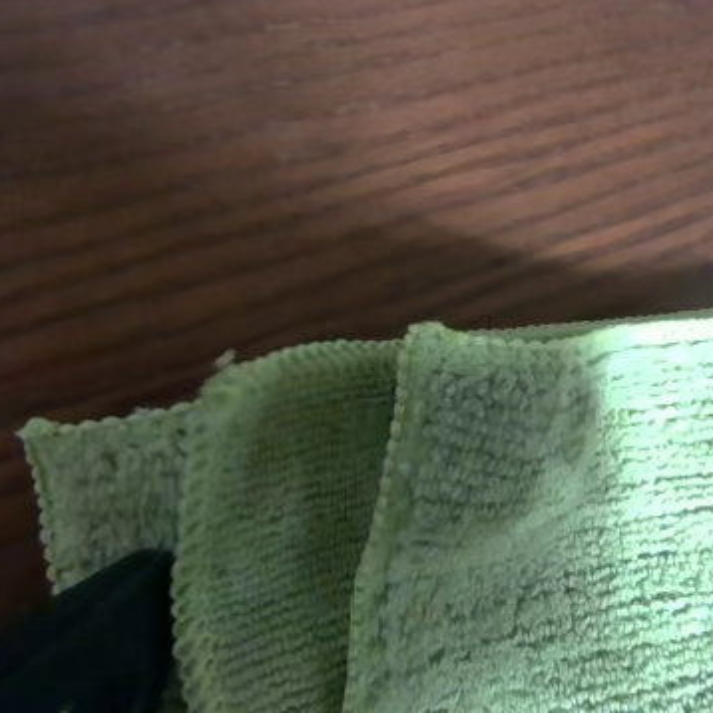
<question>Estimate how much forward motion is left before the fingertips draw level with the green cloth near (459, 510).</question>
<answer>0.7 cm</answer>
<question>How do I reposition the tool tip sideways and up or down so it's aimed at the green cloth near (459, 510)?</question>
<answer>right 0.3 cm and up 0.8 cm</answer>
